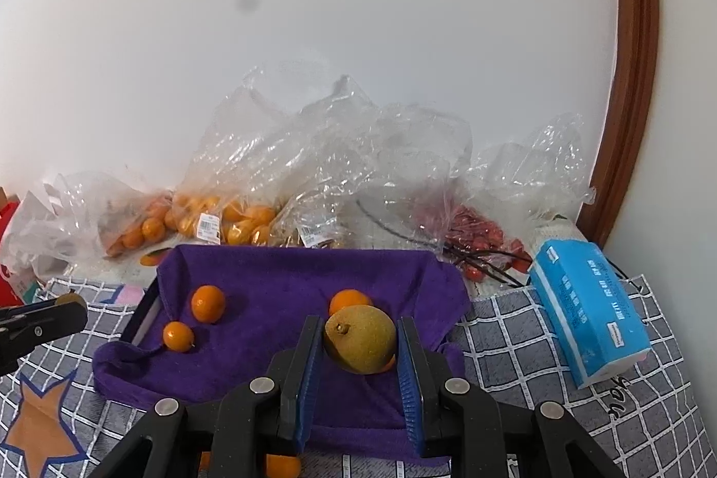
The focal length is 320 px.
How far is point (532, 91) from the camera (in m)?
0.382
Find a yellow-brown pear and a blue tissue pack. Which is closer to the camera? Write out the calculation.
Yellow-brown pear: pixel (362, 343), depth ≈ 10.1 cm
Blue tissue pack: pixel (588, 312), depth ≈ 23.2 cm
Compare the depths: 10.1 < 23.2
Answer: yellow-brown pear
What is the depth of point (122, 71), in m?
0.351
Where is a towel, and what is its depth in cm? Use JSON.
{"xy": [302, 276], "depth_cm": 35.9}
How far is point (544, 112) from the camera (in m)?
0.399
